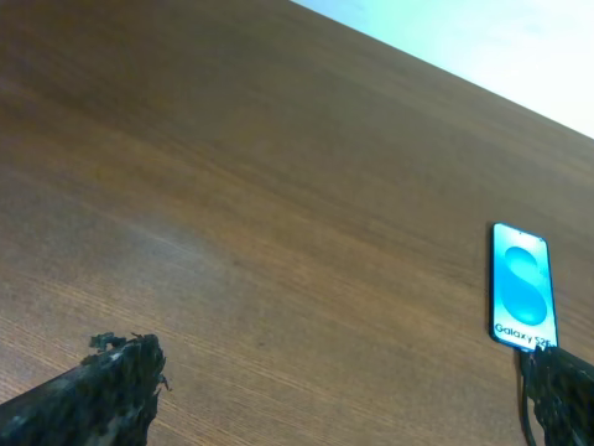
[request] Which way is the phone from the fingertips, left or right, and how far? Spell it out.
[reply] Right by seven inches
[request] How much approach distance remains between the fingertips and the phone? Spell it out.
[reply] Twelve inches
